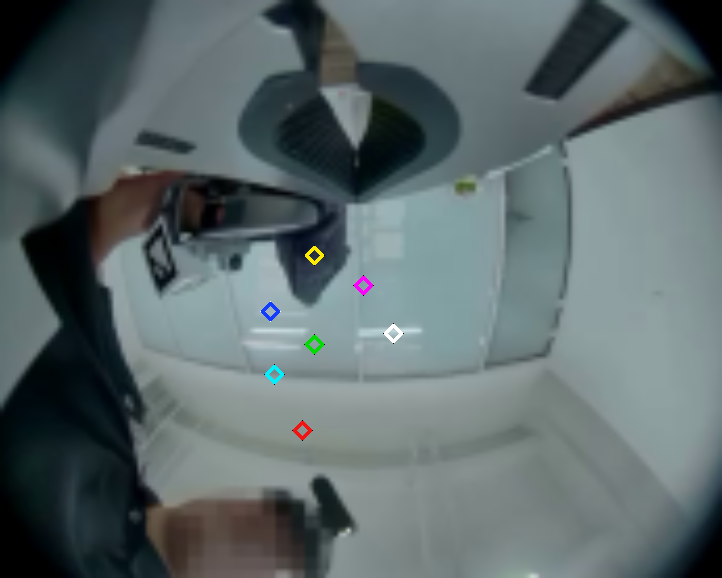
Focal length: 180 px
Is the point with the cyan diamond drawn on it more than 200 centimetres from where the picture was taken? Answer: no
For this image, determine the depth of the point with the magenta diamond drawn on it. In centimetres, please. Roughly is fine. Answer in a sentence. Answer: Looking through the camera, the point with the magenta diamond drawn on it is about 126 centimetres away.
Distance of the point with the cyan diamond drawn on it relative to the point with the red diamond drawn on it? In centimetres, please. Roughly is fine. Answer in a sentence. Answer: The distance of the point with the red diamond drawn on it from the point with the cyan diamond drawn on it is about 85 centimetres.
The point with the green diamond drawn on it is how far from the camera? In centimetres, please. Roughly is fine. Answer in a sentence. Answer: The depth at the point with the green diamond drawn on it is 138 centimetres.
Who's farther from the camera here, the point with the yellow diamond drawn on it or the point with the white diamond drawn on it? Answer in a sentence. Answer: Of the point with the yellow diamond drawn on it and the point with the white diamond drawn on it, the more remote from the camera is the point with the white diamond drawn on it.
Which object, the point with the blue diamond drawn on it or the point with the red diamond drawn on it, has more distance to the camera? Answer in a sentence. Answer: Of the two, the point with the blue diamond drawn on it and the point with the red diamond drawn on it, the farther is the point with the red diamond drawn on it.
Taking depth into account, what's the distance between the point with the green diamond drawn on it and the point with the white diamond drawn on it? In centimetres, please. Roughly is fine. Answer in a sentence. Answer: A straight line from the point with the green diamond drawn on it to the point with the white diamond drawn on it would be 63 centimetres long.
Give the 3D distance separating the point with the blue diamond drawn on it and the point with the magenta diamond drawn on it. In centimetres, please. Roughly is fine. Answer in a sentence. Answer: The estimated distance from the point with the magenta diamond drawn on it to the point with the blue diamond drawn on it is 75 centimetres.
